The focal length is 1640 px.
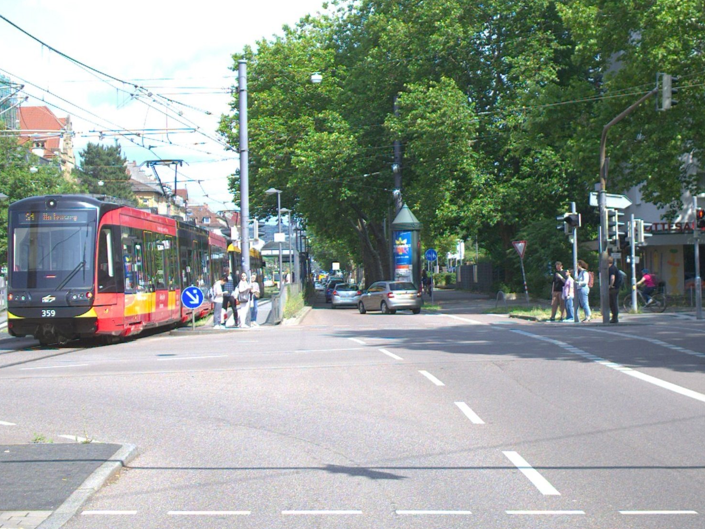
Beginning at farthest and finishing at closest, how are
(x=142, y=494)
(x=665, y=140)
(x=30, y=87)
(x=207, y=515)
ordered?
(x=665, y=140), (x=30, y=87), (x=142, y=494), (x=207, y=515)

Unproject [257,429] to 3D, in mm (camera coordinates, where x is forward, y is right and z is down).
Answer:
(16454, -947, 1647)

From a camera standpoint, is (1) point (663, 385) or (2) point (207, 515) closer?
(2) point (207, 515)

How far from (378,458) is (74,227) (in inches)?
999

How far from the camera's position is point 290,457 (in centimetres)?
1370

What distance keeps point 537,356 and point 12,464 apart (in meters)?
18.1

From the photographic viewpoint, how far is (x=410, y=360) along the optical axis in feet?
94.3

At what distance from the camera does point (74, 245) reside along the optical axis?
43.0 meters

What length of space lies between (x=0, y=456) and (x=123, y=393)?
8.55 metres

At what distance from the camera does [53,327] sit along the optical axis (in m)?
35.2

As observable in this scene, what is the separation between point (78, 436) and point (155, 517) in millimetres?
5734

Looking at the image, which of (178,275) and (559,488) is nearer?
(559,488)

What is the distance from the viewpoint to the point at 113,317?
36.1 meters

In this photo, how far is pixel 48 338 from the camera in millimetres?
35562

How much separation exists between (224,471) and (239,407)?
675 centimetres

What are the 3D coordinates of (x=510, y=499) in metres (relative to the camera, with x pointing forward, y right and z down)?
(10.93, 1.05, 1.55)

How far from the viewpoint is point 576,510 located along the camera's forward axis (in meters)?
10.5

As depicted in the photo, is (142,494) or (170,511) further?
(142,494)

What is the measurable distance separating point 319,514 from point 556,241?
2740 inches

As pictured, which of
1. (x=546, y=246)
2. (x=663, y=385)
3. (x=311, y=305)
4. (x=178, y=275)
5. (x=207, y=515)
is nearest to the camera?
(x=207, y=515)

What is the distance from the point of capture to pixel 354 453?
1394 cm

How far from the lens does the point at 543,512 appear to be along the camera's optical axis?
10398 millimetres

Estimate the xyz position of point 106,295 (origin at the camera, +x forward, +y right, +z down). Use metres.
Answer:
(35.84, -5.38, 0.68)
